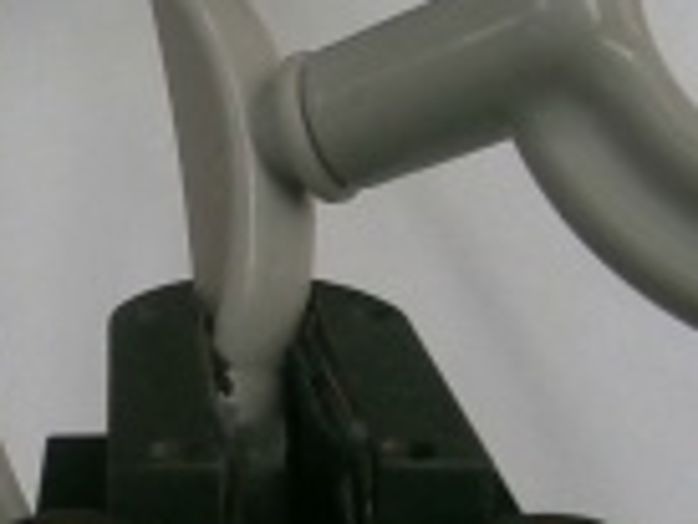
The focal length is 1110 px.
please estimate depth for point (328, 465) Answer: Approximately 8.4 centimeters.
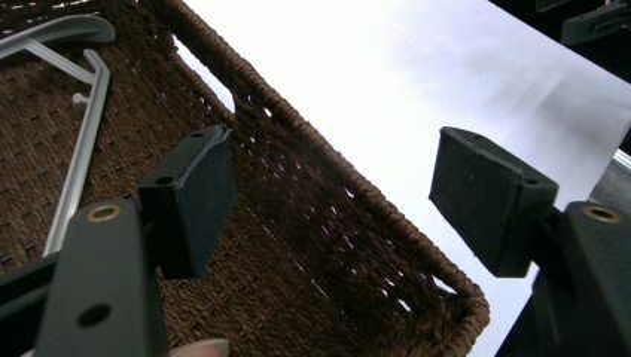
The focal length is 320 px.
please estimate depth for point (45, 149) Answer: Approximately 24.0 centimeters.
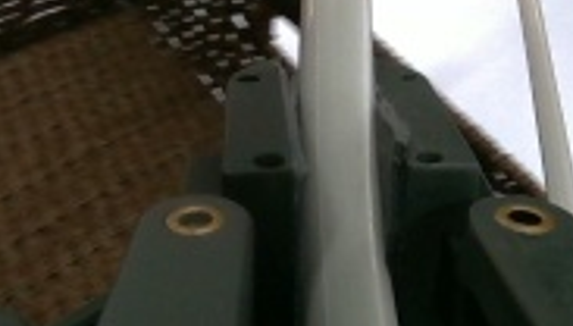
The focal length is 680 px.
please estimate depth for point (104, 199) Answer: Approximately 35.2 centimeters.
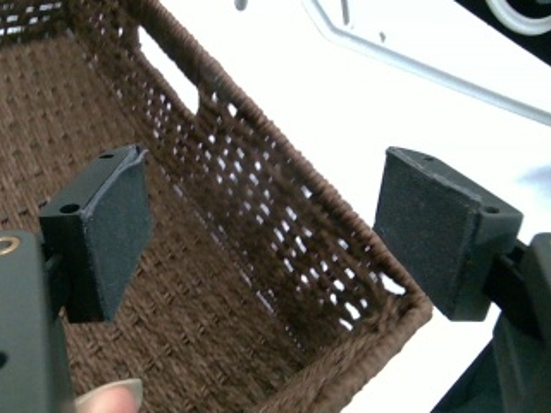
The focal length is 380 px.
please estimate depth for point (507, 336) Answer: Approximately 7.8 centimeters.
